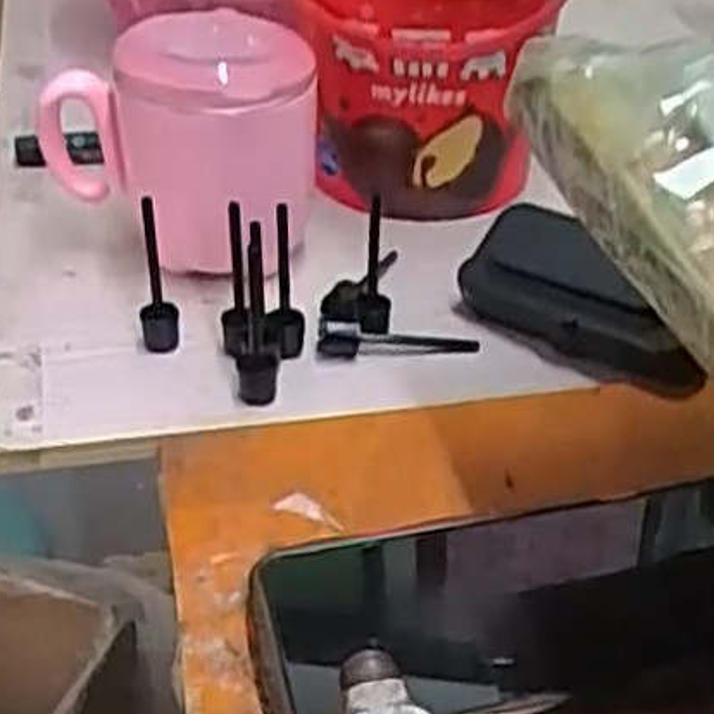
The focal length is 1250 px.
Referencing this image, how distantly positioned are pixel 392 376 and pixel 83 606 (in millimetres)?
347

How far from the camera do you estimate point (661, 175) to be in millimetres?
296

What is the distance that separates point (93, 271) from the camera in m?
0.534

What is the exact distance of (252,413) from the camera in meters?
0.458

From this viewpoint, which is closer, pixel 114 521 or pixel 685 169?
pixel 685 169

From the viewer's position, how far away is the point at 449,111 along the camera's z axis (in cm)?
53.7

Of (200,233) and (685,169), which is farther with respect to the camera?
(200,233)

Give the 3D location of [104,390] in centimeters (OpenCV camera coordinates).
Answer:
(-9.9, 1.3, 49.1)

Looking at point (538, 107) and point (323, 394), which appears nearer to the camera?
point (538, 107)

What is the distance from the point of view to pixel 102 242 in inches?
21.66

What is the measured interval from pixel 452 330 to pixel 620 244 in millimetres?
198

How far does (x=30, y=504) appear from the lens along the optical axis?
151.8cm

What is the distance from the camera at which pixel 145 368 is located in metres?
0.492

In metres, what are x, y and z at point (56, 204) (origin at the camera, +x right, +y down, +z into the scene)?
(-0.137, -0.069, 0.578)

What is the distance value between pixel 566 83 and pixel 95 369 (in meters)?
0.231

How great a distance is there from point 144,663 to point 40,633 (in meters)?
0.080

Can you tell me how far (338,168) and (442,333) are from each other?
0.360 ft

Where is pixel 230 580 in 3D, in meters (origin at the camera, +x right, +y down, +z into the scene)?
(-0.040, 0.070, 0.387)

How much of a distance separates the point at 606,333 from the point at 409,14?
0.152 meters

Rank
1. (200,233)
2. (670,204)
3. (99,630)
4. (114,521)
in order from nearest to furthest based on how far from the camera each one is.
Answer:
(670,204)
(200,233)
(99,630)
(114,521)

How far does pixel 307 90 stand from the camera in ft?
1.614

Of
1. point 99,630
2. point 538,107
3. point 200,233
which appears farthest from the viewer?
point 99,630

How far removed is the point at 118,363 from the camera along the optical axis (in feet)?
1.617
